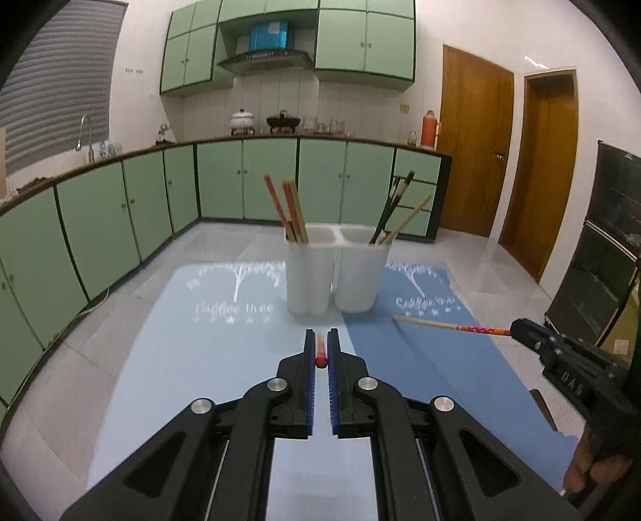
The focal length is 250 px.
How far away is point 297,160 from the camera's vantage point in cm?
176.1

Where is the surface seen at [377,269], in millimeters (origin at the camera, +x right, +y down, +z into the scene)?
(82, -5, 352)

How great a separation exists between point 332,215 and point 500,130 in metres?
2.086

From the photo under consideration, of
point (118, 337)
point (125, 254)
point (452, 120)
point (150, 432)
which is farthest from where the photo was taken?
point (452, 120)

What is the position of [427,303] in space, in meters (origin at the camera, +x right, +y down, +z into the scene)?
(0.197, 0.057, 0.424)

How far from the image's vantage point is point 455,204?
2280 millimetres

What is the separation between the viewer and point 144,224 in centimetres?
132.0

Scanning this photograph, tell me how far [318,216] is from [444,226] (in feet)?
4.729

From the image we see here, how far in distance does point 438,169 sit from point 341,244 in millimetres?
1762

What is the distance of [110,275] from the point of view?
3.520 feet

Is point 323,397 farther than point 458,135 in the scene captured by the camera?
No

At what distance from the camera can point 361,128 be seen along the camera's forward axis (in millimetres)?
2018

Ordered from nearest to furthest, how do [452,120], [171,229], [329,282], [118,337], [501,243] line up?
[329,282], [118,337], [171,229], [452,120], [501,243]

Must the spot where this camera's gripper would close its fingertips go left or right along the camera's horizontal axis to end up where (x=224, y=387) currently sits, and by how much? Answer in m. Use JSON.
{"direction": "left", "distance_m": 0.115}

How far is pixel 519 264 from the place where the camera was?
1.855 m

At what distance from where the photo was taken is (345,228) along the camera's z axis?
0.378 m

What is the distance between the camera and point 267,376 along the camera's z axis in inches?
10.89

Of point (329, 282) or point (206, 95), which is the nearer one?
point (329, 282)

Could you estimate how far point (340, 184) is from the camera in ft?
5.988

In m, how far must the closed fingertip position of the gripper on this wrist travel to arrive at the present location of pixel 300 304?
0.244

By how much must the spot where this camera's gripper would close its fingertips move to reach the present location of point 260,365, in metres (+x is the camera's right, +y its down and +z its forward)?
(-0.077, 0.083, 0.159)

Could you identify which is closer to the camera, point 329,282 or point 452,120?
point 329,282

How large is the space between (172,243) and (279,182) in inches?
39.38

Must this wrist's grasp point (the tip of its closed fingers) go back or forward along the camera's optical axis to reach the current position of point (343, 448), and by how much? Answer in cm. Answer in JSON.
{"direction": "forward", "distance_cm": 7.2}

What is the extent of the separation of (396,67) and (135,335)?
2421 mm

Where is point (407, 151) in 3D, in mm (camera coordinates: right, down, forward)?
(652, -910, 1611)

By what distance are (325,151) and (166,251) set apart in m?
1.423
